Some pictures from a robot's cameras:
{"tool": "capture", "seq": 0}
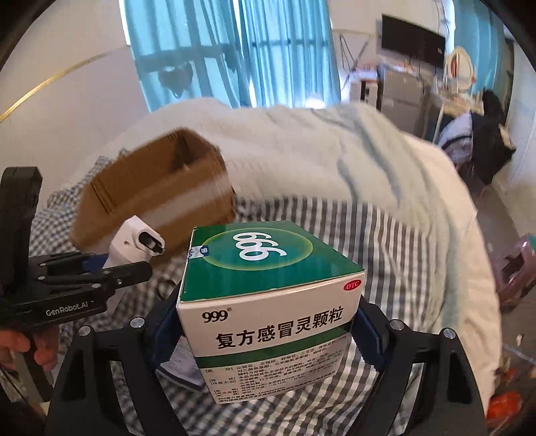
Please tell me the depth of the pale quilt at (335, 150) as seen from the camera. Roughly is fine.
Somewhere near 512 millimeters.
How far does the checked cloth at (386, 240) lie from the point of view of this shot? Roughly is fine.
That's 309 millimeters.
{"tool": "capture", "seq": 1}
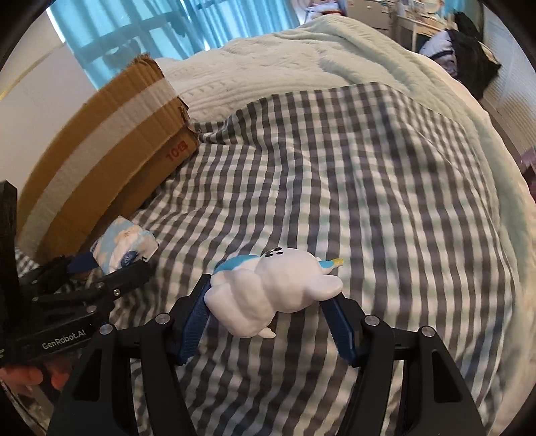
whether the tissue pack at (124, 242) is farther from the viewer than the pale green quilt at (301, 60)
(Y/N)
N
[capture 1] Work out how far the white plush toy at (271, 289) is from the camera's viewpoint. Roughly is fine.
The camera is 96 millimeters from the white plush toy at (271, 289).
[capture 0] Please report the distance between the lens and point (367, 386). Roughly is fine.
About 179 millimeters.
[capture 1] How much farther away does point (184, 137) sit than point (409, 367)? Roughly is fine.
by 173 millimeters
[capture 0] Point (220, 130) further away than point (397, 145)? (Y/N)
Y
